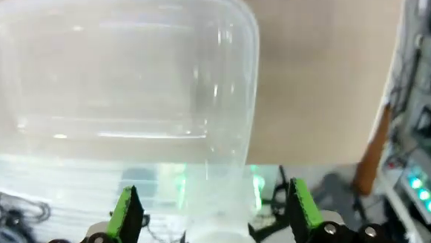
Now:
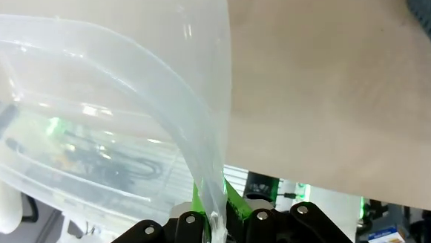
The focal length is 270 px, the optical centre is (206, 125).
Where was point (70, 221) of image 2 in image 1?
out of view
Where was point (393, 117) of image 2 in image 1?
[185, 30]
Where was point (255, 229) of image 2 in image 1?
on the gripper
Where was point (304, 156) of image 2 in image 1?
[114, 119]
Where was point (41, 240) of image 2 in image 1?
out of view
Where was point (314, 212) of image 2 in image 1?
on the gripper
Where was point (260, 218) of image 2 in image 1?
on the gripper
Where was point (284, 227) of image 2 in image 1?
on the gripper
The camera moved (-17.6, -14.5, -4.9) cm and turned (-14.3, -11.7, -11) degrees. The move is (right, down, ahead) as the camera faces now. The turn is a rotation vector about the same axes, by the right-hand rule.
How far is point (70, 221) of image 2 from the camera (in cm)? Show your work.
Match in image 1: out of view, so can't triangulate
Depth by eye ≈ 102.3 cm
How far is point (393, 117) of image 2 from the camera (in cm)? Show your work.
Match in image 1: (185, 30)
Lens distortion: too large to triangulate
Depth by eye ≈ 27.5 cm
